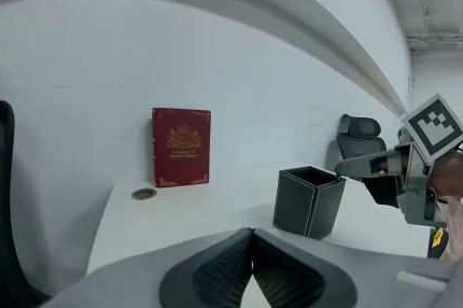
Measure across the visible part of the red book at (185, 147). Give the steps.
Actual size ~ 15.6 cm
Endpoints: (153, 147), (209, 147)
Size in the image = 209 - 153 = 56 px
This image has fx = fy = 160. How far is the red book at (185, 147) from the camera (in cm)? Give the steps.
Distance = focal length * actual size / size in the image = 160 * 15.6 / 56 = 44.6 cm
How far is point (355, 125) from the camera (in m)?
1.00
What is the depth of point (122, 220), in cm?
26.2
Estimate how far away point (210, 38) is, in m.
0.47
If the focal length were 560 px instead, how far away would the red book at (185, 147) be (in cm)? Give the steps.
Distance = focal length * actual size / size in the image = 560 * 15.6 / 56 = 156.0 cm
